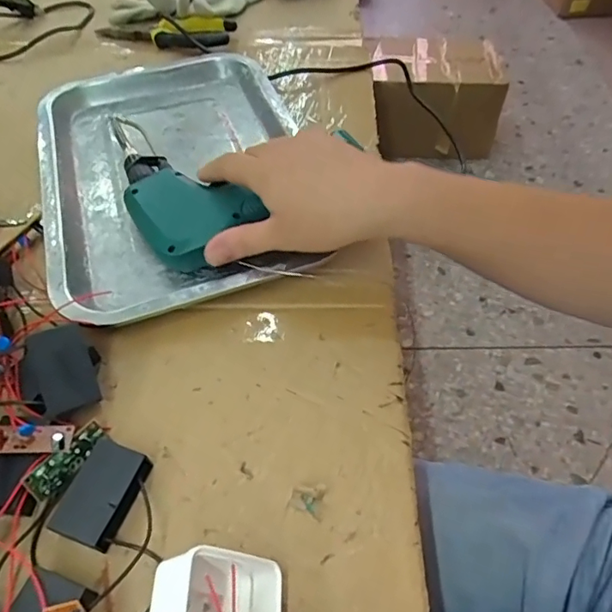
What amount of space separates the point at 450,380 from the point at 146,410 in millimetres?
1009

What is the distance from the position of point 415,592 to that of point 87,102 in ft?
1.633

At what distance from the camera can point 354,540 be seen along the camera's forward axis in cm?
25.9

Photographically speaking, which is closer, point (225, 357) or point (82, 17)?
point (225, 357)

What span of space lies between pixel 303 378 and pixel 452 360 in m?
1.009

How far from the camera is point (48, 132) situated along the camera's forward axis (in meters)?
0.447

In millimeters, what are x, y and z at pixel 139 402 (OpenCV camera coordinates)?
(-99, 57, 309)

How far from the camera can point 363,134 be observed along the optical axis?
57.3 cm

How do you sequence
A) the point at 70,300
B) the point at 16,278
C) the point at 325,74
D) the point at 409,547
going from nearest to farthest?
the point at 409,547
the point at 70,300
the point at 16,278
the point at 325,74

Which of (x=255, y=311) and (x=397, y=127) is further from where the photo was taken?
(x=397, y=127)

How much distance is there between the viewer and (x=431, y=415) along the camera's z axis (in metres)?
1.149

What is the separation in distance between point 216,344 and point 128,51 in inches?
16.37

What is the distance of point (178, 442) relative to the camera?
294 millimetres

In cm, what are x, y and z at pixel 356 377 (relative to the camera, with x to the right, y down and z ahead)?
(3.1, 4.3, 31.2)

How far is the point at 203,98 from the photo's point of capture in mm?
510

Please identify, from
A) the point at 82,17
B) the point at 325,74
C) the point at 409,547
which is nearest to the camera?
the point at 409,547

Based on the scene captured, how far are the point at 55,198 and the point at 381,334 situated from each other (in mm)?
266

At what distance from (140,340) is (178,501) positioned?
11.0 centimetres

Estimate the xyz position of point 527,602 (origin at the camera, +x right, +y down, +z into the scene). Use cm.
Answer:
(15.8, 21.2, 36.9)

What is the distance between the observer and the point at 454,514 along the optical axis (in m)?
0.409

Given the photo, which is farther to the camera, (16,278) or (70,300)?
(16,278)

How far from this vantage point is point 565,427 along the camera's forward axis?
1.128 m

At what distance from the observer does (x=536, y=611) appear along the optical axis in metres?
0.366
